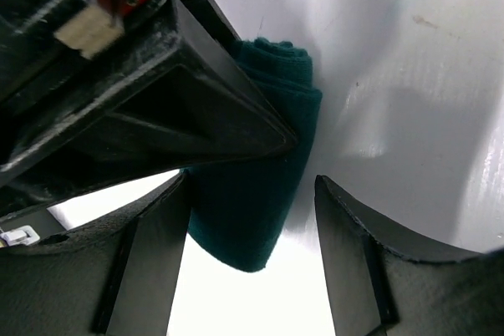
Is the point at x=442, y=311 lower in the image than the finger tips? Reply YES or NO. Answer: YES
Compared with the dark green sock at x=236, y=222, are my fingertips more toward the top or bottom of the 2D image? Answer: top
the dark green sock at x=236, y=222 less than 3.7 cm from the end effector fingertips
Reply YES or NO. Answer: YES
